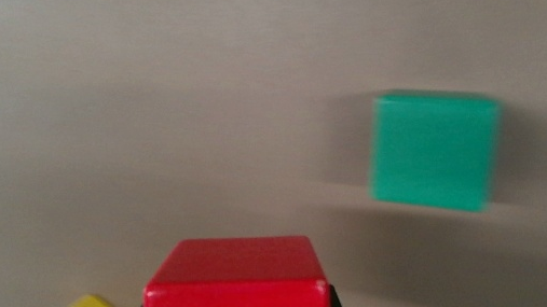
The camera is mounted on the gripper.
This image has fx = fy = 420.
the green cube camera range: 17.7 centimetres
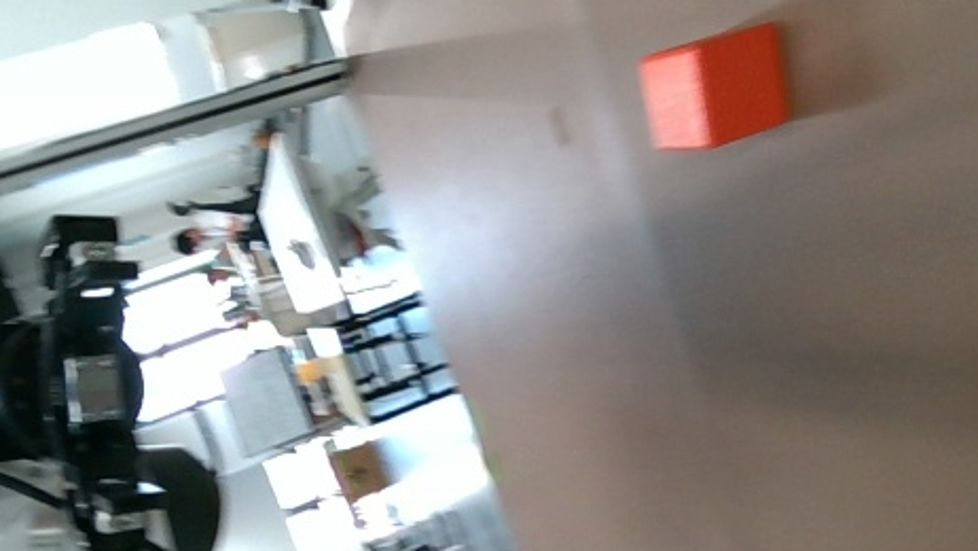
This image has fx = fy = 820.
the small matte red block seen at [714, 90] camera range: 38.4 centimetres
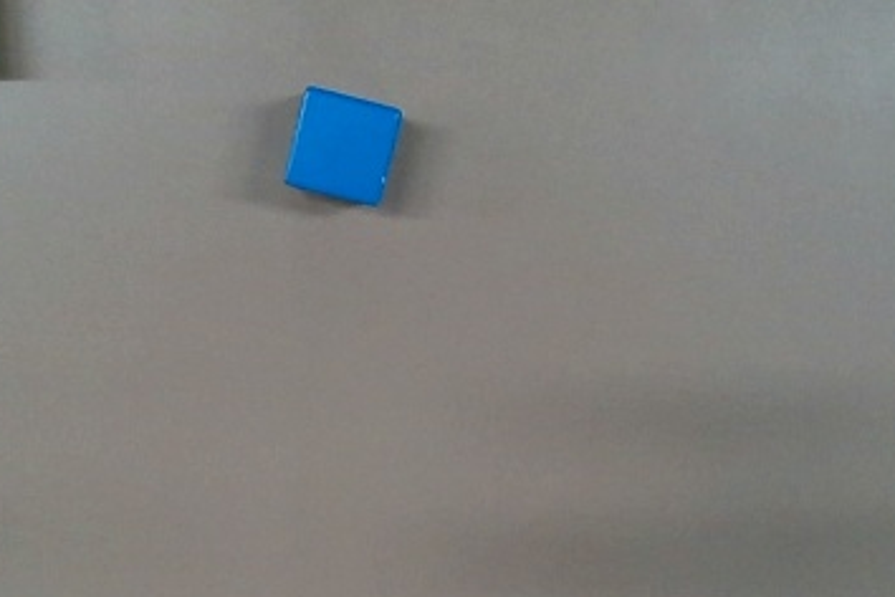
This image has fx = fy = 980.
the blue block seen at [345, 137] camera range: 49.1 centimetres
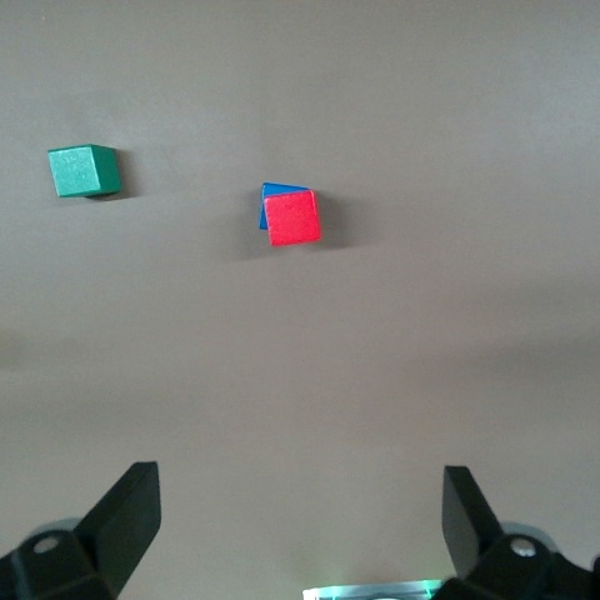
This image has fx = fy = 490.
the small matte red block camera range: 46.7 centimetres
